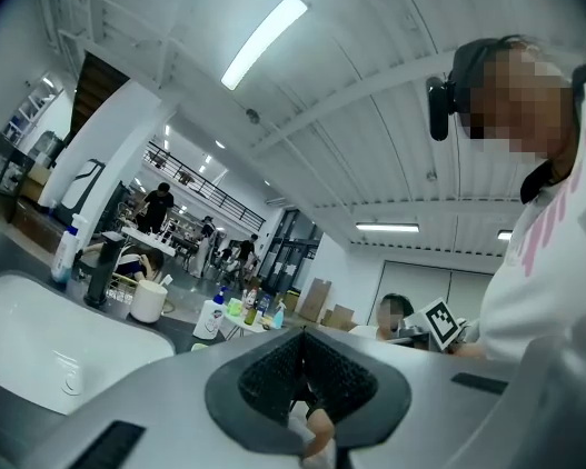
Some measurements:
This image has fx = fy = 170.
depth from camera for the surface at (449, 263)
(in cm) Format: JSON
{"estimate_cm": 293.3}
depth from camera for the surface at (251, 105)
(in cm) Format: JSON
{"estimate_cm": 194.4}
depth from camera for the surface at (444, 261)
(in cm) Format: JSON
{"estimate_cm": 303.9}
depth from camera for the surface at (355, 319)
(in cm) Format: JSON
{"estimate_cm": 385.2}
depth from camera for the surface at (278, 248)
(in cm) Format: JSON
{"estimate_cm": 543.2}
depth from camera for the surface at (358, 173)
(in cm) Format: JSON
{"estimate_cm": 237.2}
